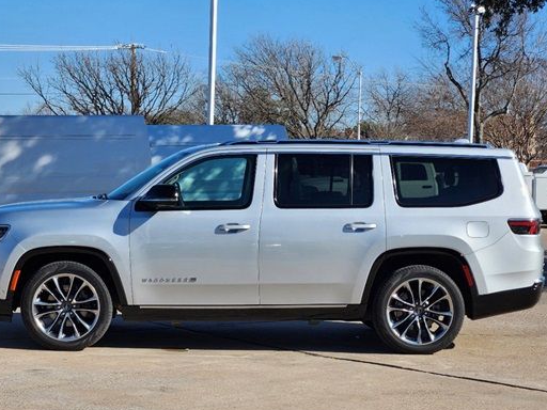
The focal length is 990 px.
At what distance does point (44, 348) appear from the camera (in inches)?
347

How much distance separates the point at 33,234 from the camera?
8.60 meters

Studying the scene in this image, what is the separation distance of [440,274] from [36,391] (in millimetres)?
3723

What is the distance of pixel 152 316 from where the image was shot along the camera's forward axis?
876cm

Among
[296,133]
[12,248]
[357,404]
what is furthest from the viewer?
[296,133]

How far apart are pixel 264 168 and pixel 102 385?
98.8 inches

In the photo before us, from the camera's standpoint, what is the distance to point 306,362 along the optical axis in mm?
8532

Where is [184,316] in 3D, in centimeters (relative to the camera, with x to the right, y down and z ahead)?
(-79, 99, 877)

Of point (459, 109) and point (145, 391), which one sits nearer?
point (145, 391)

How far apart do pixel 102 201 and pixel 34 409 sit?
8.58 ft

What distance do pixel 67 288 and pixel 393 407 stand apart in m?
3.27

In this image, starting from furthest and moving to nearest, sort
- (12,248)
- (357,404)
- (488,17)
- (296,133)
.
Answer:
(296,133) → (488,17) → (12,248) → (357,404)

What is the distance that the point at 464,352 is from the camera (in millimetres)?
9165

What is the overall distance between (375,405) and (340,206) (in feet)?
7.55

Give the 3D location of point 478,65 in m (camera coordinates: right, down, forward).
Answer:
(8.23, -5.61, 40.26)

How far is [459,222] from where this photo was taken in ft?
29.2

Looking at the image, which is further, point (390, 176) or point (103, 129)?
point (103, 129)

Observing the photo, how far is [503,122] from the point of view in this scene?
47.6 meters

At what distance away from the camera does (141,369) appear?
318 inches

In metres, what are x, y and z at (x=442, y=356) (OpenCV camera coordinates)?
(1.53, 1.36, 8.97)

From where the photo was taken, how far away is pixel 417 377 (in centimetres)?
800

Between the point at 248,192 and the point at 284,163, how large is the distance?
1.39 ft

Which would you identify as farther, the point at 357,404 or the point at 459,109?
the point at 459,109
